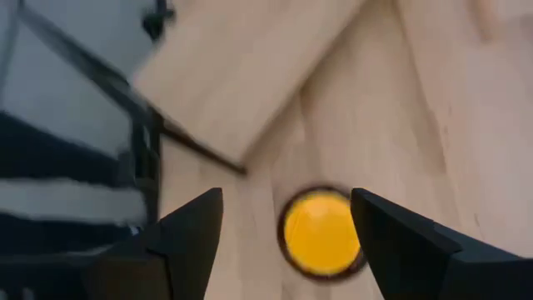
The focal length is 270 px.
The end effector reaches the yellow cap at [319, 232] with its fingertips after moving 2 cm right, 5 cm down and 4 cm forward.
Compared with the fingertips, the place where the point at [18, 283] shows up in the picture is lower.
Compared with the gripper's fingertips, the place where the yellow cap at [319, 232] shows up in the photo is lower.
